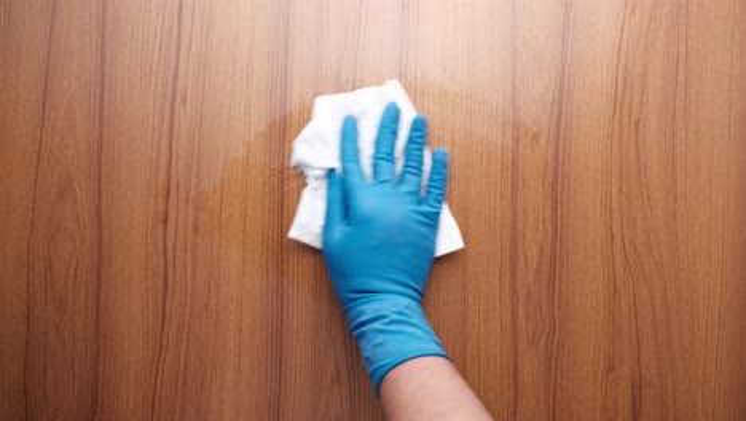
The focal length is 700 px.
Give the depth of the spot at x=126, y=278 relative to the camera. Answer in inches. around 26 in
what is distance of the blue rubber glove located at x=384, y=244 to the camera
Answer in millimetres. around 638 mm
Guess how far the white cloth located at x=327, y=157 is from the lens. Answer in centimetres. around 65 cm
